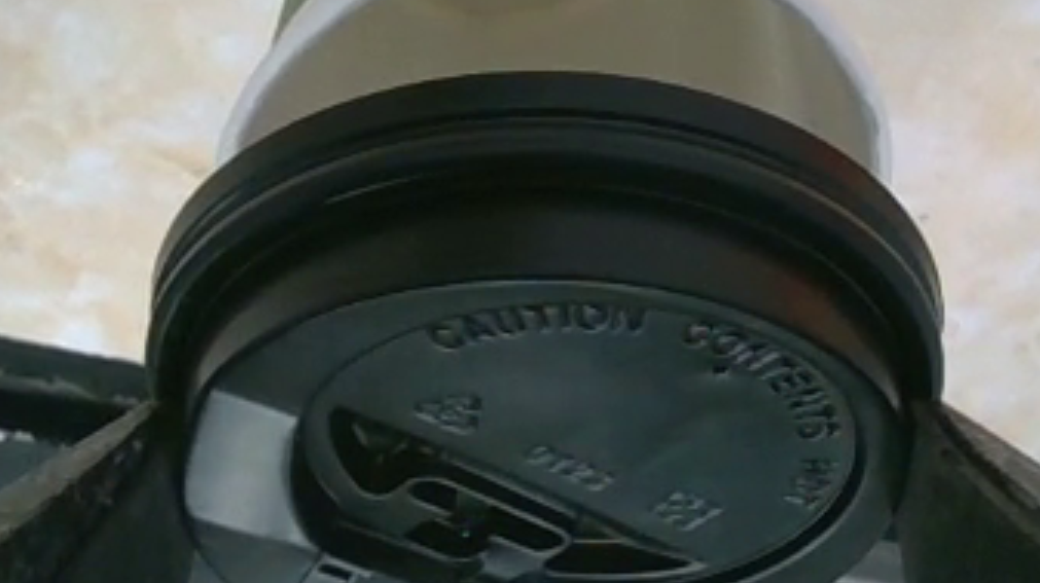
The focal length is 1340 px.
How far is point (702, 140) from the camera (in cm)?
12.7
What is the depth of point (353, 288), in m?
0.12
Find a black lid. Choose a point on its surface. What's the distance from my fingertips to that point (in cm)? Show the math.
Where the fingertips would meet: at (548, 416), depth ≈ 14.9 cm
Black lid: at (541, 337), depth ≈ 12.7 cm
Ahead = object depth − fingertip depth = 12.7 − 14.9 = -2.2 cm
Right of the fingertips ≈ 0.0 cm
Down from the fingertips ≈ -1.0 cm
Straight-line distance = √(ahead² + right² + down²) = √((-2.2)² + 0.0² + (-1.0)²) = 2.4 cm
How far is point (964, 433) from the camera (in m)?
0.13
